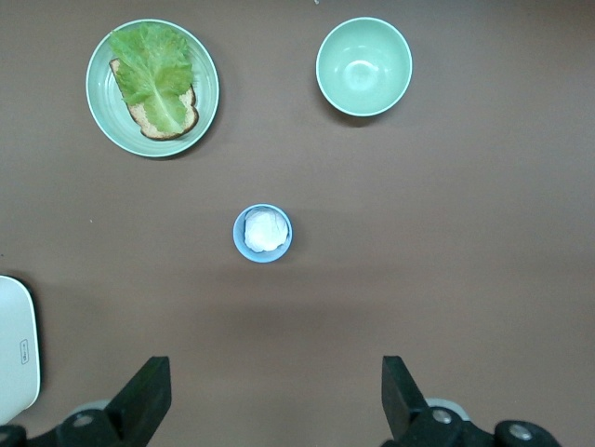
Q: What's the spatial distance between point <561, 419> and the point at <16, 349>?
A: ~0.90 meters
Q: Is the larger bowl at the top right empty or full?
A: Empty
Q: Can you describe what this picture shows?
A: A brownish-grey tabletop seen from above holds a pale green plate with lettuce on a slice of bread, a green bowl, a small blue bowl with something white in it, and part of a white object at the left, with dark gripper fingers at the bottom.
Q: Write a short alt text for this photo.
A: Overhead view of a table with bread and lettuce on a plate, two bowls, and a robot gripper at the bottom edge.
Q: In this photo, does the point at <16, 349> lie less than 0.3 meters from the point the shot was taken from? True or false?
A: False
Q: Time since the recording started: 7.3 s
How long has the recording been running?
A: 7.3 s
